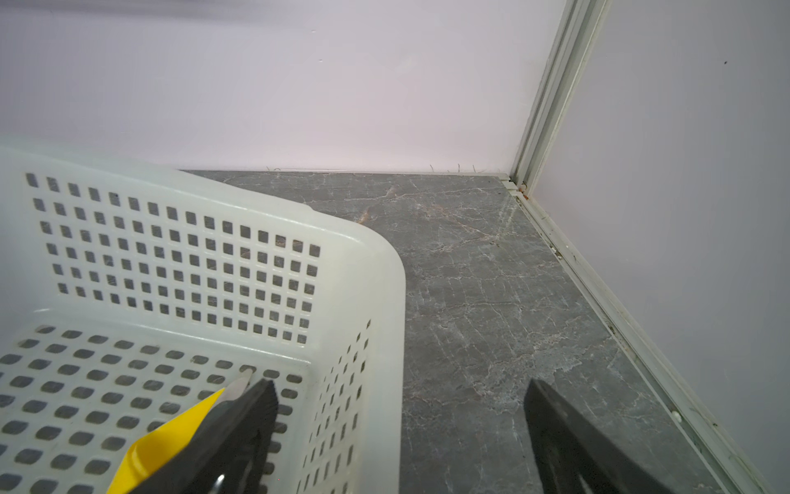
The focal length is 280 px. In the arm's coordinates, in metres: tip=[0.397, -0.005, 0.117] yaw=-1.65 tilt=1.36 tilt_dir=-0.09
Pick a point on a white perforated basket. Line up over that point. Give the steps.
White perforated basket: pixel (174, 278)
Going straight down, the gripper lands at: (394, 411)
Error right in the picture ≈ -0.146 m
Error up in the picture ≈ 0.087 m
Picture right, in the arm's axes = (cos(yaw), sin(yaw)) = (cos(-1.65), sin(-1.65)) = (-0.079, -0.997)
Picture up, in the arm's axes = (-sin(yaw), cos(yaw)) = (0.997, -0.079)
Move = error right * picture right + error up * picture up = -0.146 * (-0.079, -0.997) + 0.087 * (0.997, -0.079) = (0.098, 0.139) m
New position = tip + move = (0.397, -0.005) + (0.098, 0.139) = (0.495, 0.134) m
Distance to move = sqrt(0.098^2 + 0.139^2) = 0.170 m
Lined up before the move (within 0.02 m)? 0.170 >= 0.02, so no
